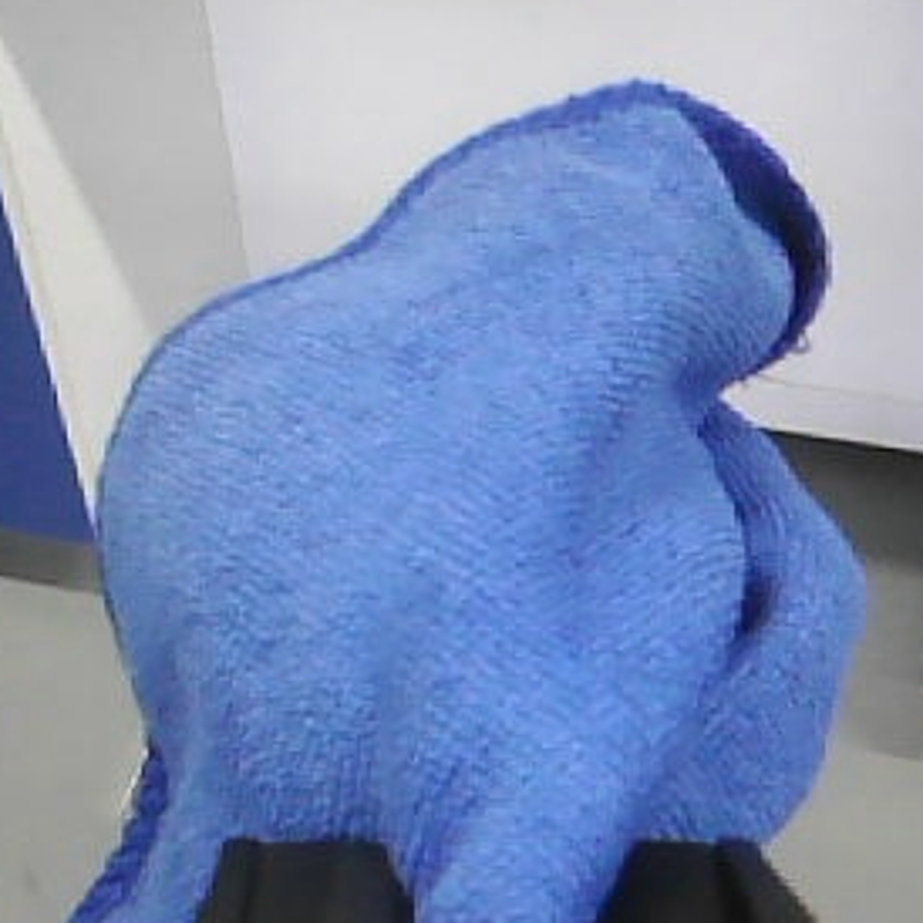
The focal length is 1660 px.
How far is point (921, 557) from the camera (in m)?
1.490
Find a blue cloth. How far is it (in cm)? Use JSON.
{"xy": [469, 591], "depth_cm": 12.9}
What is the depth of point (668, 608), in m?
0.137
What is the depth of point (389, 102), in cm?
144.3
